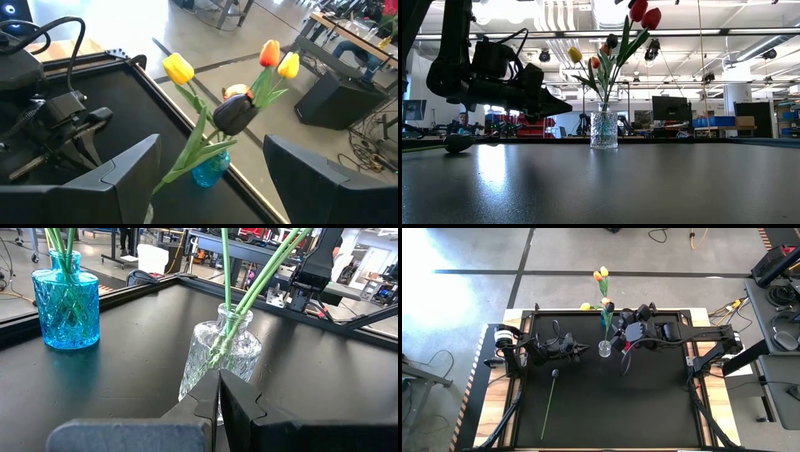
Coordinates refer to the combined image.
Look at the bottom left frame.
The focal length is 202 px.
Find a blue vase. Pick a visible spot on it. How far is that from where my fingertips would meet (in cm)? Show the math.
Where the fingertips would meet: at (219, 376), depth ≈ 11.0 cm
Blue vase: at (65, 297), depth ≈ 21.8 cm
Forward = object depth − fingertip depth = 21.8 − 11.0 = 10.8 cm
Right of the fingertips ≈ -15.8 cm
Down from the fingertips ≈ -6.7 cm
Distance = √(forward² + right² + down²) = √(10.8² + (-15.8)² + (-6.7)²) = 20.3 cm
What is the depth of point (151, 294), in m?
0.481
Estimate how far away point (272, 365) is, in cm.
31.2
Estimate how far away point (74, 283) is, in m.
0.218
